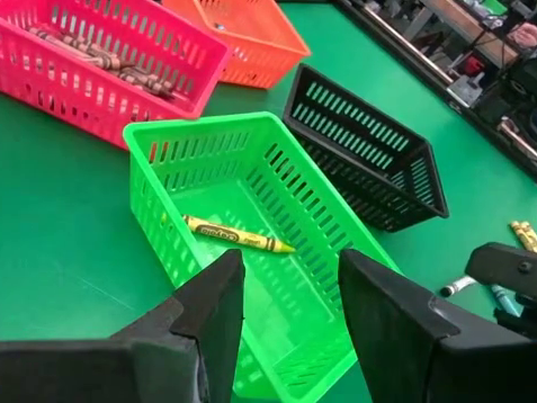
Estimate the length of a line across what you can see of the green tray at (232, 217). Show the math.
True span ≈ 15.5 cm
Edge pixels: (196, 121), (343, 376)
Span in the image = sqrt((343 - 196)^2 + (376 - 121)^2) = 294 px
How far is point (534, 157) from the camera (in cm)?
71.2
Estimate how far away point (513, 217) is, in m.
0.533
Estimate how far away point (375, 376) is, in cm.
8.1
